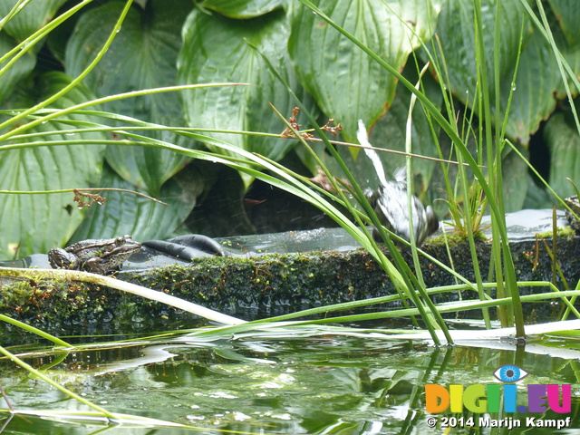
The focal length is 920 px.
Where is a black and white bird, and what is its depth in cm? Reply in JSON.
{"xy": [396, 200], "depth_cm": 88.6}
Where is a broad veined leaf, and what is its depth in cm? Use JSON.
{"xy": [238, 65], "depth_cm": 129.8}
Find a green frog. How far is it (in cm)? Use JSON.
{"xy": [94, 255], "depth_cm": 79.1}
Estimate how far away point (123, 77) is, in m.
1.349
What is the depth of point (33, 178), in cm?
120.7
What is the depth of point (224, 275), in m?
0.812
